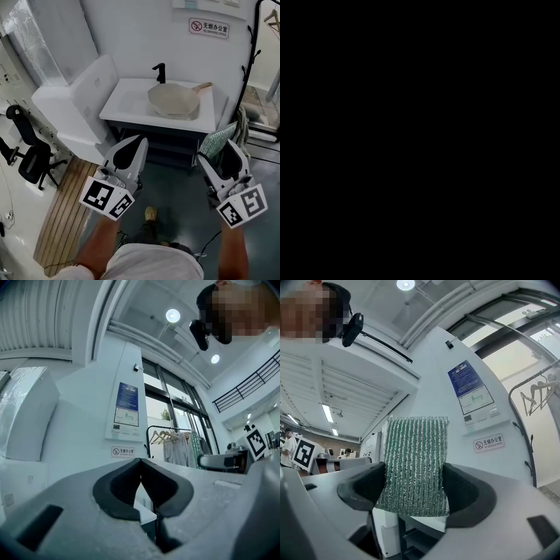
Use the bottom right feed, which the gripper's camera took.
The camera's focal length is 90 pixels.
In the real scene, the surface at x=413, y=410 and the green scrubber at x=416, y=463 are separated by 4.6 feet, point to point.
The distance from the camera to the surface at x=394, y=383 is 4.6 feet.
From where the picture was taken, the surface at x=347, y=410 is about 7.3 feet away.
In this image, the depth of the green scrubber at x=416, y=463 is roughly 0.3 feet.
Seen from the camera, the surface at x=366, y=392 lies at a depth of 5.8 feet.
